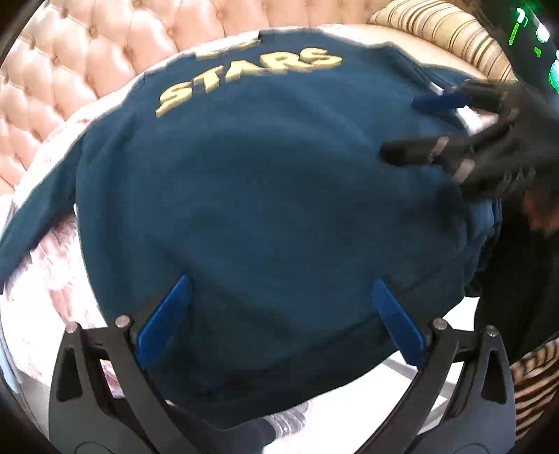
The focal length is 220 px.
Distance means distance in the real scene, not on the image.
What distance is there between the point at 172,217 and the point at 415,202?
0.147 metres

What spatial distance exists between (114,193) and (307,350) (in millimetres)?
172

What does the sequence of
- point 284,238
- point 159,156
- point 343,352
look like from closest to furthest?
point 343,352, point 284,238, point 159,156

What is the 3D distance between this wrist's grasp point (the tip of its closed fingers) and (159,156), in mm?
127

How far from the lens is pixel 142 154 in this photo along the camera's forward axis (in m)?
0.148

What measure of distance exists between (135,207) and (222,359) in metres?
0.114

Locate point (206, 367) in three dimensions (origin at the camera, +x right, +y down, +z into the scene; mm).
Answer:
(-36, 72, 81)

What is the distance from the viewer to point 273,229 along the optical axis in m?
0.112

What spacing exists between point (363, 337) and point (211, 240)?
93 mm

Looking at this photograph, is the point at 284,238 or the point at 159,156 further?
the point at 159,156

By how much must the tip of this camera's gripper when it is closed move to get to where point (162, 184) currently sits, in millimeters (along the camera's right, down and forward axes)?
(-82, -59, 1)

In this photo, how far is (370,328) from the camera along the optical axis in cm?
8.8

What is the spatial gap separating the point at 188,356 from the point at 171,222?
0.077 meters

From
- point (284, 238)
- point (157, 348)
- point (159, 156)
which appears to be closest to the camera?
point (157, 348)

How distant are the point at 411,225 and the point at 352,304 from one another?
0.056 metres

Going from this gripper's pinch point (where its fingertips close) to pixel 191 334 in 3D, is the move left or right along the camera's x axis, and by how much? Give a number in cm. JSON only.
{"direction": "left", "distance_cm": 4.4}

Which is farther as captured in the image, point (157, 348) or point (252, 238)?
point (252, 238)

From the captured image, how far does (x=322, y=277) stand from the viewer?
100 mm

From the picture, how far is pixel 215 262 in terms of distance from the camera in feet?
0.342

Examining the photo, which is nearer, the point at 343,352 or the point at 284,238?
the point at 343,352

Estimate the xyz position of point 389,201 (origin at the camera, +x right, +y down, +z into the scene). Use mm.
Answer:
(65, -11, 116)

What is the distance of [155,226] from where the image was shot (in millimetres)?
117

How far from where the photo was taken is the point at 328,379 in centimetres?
7.8

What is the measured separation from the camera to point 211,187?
0.413ft

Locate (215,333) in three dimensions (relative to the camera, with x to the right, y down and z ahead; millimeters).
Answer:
(-32, 55, 90)

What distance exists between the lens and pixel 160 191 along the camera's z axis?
129mm

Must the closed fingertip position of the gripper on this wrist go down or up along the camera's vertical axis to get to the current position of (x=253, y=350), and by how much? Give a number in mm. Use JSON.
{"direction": "down", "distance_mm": 26}
